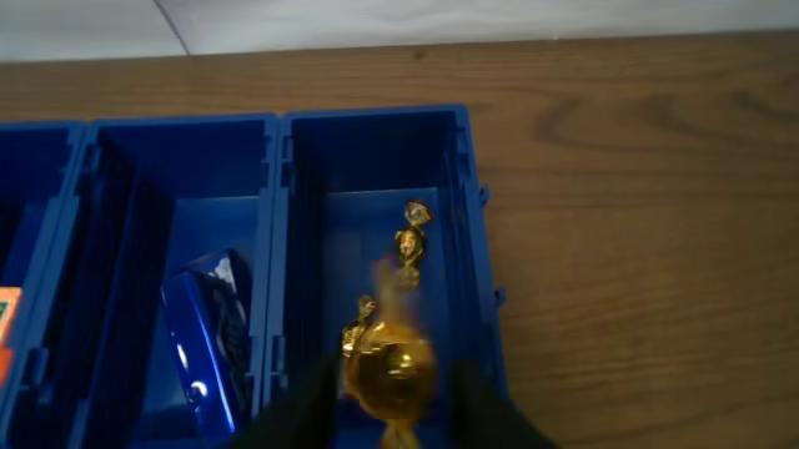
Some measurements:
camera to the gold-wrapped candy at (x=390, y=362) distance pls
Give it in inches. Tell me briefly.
That's 3.5 in.
